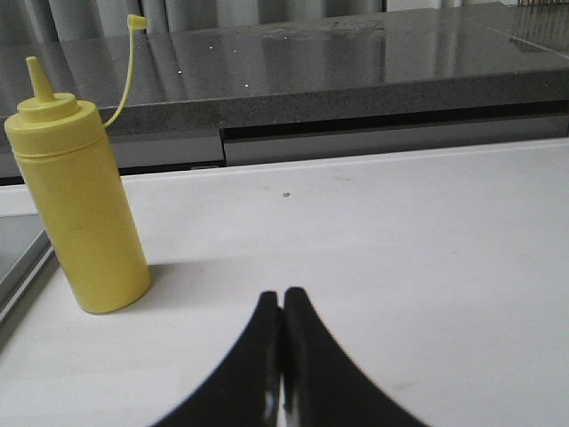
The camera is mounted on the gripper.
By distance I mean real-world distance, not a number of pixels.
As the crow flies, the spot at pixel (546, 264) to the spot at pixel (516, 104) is 29.3 cm.
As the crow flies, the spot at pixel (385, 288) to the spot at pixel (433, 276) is 4.4 cm.
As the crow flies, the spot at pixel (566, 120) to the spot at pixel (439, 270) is 35.4 cm.
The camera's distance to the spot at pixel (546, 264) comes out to 37.1 cm.
